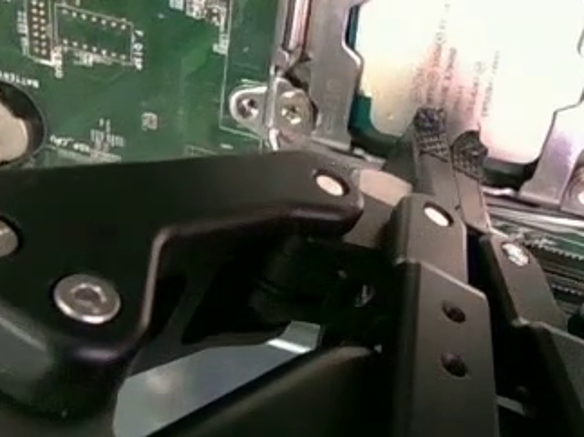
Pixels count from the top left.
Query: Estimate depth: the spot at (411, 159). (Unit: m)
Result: 0.144 metres
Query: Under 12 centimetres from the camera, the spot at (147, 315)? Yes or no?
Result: yes
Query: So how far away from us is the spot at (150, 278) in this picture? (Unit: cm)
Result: 8.0 centimetres
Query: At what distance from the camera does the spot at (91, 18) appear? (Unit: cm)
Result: 17.6 centimetres
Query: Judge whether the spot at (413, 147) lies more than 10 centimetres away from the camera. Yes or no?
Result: yes
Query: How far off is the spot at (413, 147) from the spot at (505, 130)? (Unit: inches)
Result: 0.8 inches
